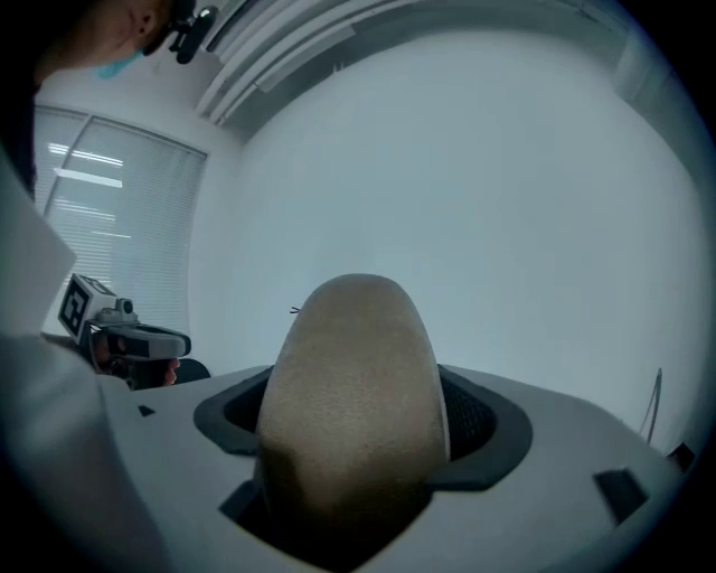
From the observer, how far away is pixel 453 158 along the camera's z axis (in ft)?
1.464

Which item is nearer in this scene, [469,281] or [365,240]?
[469,281]

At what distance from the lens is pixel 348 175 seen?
24.96 inches

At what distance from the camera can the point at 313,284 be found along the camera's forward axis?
686mm

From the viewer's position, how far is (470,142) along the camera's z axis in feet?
1.358

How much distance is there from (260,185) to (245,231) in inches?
12.86

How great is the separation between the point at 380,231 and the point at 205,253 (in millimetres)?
1251

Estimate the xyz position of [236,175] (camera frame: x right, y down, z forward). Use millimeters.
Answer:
(-1065, -951, 1148)

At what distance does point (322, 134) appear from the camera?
71.7 centimetres

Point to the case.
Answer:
(352, 413)

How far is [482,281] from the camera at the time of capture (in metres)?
0.418

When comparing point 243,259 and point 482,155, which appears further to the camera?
point 243,259

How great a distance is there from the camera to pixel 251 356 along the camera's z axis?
87.5 cm

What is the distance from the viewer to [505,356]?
37.5 centimetres

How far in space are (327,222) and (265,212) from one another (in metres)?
0.502

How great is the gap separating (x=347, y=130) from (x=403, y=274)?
2.428ft

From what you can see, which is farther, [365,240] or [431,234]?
[365,240]

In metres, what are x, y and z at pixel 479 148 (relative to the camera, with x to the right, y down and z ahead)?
(0.409, -0.453, 0.402)
